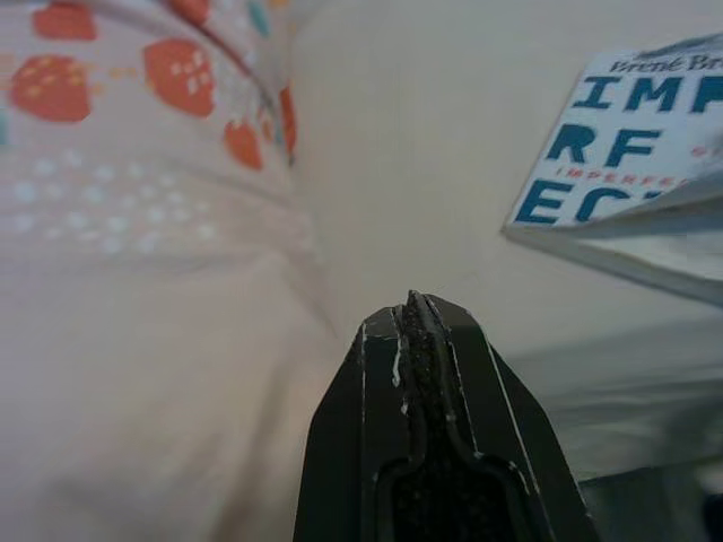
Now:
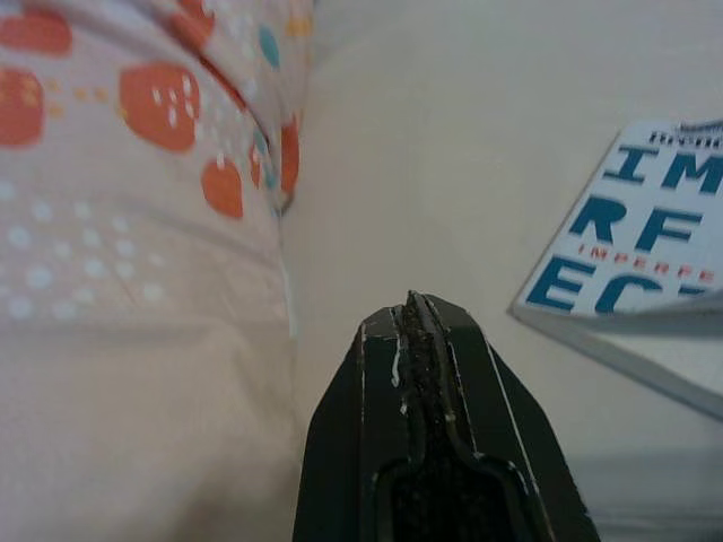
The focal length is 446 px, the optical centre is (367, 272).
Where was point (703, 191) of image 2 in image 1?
[660, 110]
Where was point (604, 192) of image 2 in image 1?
[575, 120]
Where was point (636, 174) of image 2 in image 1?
[601, 101]
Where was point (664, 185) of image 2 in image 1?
[627, 108]
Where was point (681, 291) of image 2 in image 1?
[647, 196]
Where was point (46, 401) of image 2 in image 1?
[140, 318]
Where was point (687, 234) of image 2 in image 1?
[649, 148]
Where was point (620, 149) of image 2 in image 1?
[586, 81]
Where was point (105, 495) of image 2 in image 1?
[202, 379]
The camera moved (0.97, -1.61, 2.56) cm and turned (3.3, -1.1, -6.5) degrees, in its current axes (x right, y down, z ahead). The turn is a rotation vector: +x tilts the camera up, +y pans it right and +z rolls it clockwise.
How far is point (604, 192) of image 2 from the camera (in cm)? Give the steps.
In image 1: (575, 120)
Lens distortion: small
Without the rotation = (575, 120) rotated by (-3.3, 1.1, 6.5) degrees = (596, 171)
Shift in y = 171 − 192 = -21 px
Pixels from centre = 171 − 272 = -101 px
Depth = (focal length × move down − pixels from centre × move ahead) ÷ shift = (446 × (-1.61) − (-101) × 2.56) ÷ (-21) = (-718.06 − (-258.56)) ÷ (-21) = -459.5 ÷ (-21) = 21.9 cm
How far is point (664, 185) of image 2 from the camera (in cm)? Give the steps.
In image 1: (627, 108)
Lens distortion: small
Without the rotation = (627, 108) rotated by (-3.3, 1.1, 6.5) degrees = (649, 165)
Shift in y = 165 − 185 = -20 px
Pixels from centre = 165 − 272 = -107 px
Depth = (focal length × move down − pixels from centre × move ahead) ÷ shift = (446 × (-1.61) − (-107) × 2.56) ÷ (-20) = (-718.06 − (-273.92)) ÷ (-20) = -444.14 ÷ (-20) = 22.2 cm
